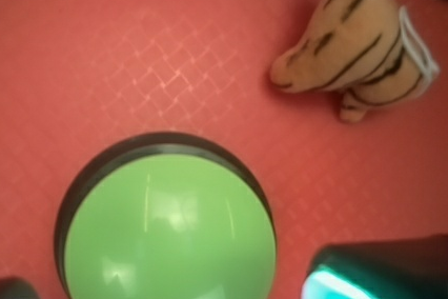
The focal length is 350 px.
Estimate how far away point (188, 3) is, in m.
0.145
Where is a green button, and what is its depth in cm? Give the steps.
Location: (169, 254)
Opposite edges: (55, 247), (276, 247)
Size in pixels = 276 − 55 = 221 px
Real size ≈ 7.6 cm
Depth = focal length × real size / size in pixels = 350 × 7.6 / 221 = 12.0 cm
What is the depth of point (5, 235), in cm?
13.9
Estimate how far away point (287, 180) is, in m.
0.152
